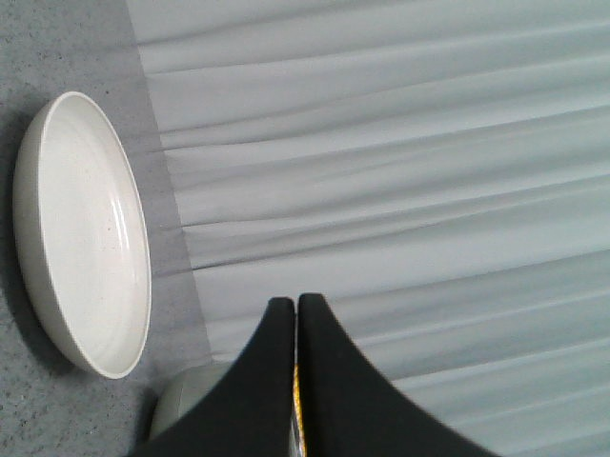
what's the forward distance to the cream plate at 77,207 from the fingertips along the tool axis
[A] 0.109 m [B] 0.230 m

[B] 0.230 m

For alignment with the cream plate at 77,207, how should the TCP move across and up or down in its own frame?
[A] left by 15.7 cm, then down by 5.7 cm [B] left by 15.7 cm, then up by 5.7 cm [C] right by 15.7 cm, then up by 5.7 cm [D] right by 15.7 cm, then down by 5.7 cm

[A] left by 15.7 cm, then down by 5.7 cm

